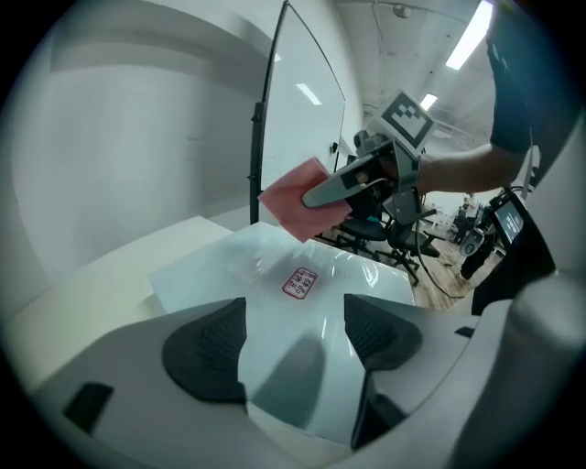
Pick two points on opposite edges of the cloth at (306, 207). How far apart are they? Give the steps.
Physical size ≈ 9.7 cm
Edge pixels: (285, 174), (323, 232)
Size in pixels = √((323 − 285)² + (232 − 174)²) = 69 px
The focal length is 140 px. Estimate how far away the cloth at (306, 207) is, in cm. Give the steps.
Distance from the camera = focal length × physical size / size in pixels = 140 × 9.7 / 69 = 19.7 cm
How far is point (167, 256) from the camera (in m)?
0.240
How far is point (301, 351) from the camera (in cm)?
9.9
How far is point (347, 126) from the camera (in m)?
2.109
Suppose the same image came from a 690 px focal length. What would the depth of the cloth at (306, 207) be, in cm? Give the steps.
Distance from the camera = focal length × physical size / size in pixels = 690 × 9.7 / 69 = 97.0 cm
